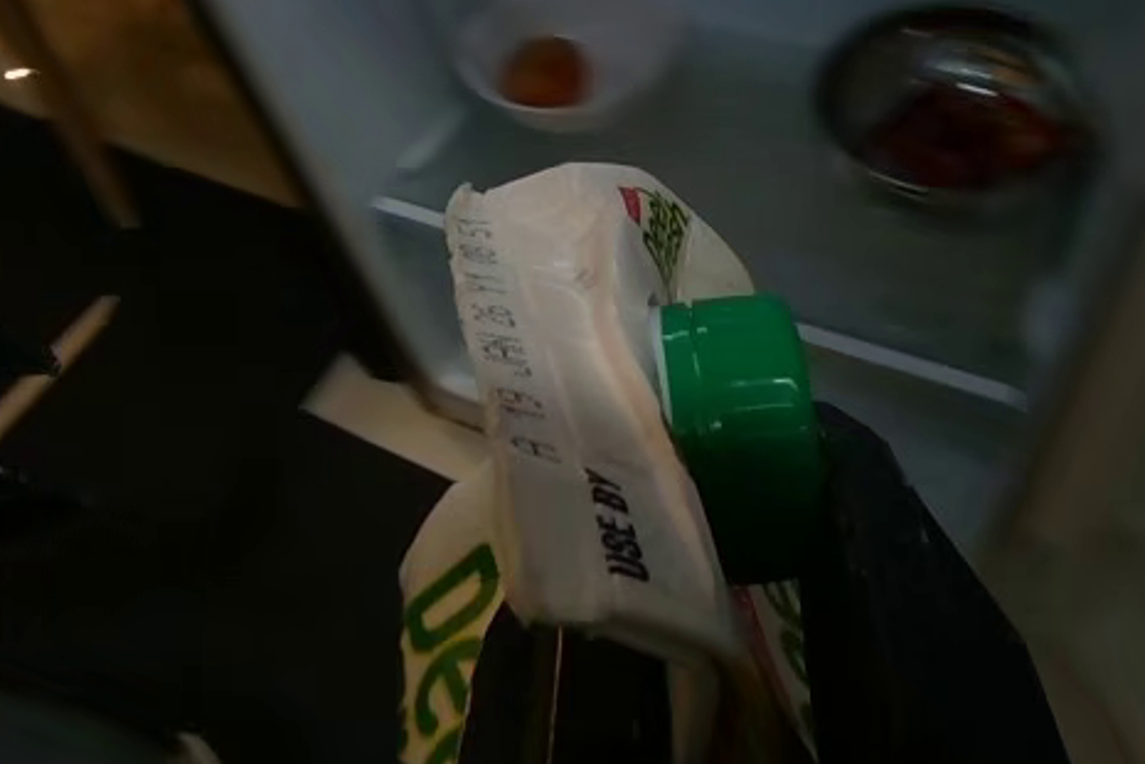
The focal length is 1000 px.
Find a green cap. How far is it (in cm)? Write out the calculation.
Location: (739, 430)
Endpoints: (719, 297), (772, 581)
Apparent size = √((772 − 719)² + (581 − 297)²) = 289 px
Actual size ≈ 2.5 cm
Depth = focal length × actual size ÷ apparent size = 1000 × 2.5 ÷ 289 = 8.7 cm
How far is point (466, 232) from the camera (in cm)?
9.2
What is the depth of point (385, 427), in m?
0.916
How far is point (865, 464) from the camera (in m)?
0.084
